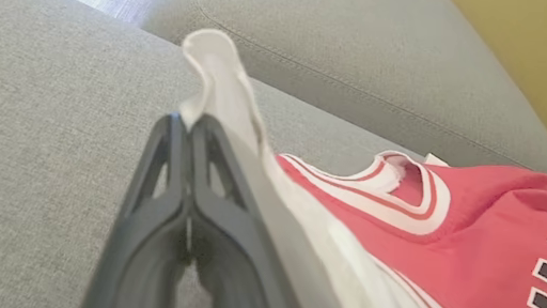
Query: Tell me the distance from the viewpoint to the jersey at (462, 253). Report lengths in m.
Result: 0.292 metres
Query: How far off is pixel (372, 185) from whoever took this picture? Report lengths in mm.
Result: 330 millimetres
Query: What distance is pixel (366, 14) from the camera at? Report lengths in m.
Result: 0.708 metres
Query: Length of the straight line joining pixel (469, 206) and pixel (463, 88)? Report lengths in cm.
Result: 40.3 centimetres
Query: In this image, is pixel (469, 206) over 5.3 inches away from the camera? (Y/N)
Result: Y
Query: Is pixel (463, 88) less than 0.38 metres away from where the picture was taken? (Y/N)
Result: N
